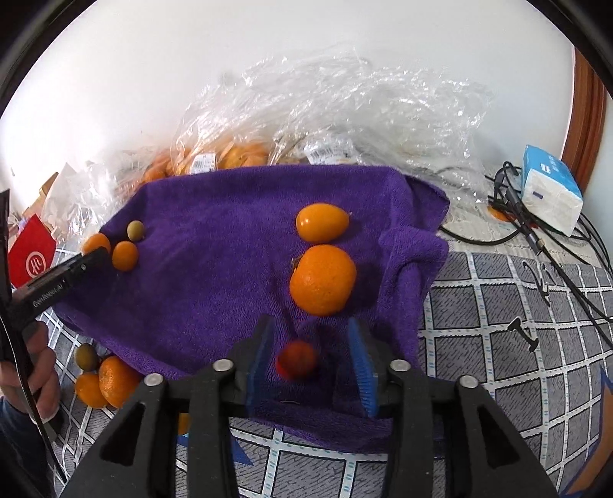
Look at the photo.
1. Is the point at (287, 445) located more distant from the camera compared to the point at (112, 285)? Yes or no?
No.
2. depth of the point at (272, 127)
28.5 cm.
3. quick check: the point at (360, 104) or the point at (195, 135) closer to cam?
The point at (360, 104).
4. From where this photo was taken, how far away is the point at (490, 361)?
10.9 cm.
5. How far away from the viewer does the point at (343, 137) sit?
23.4 cm.
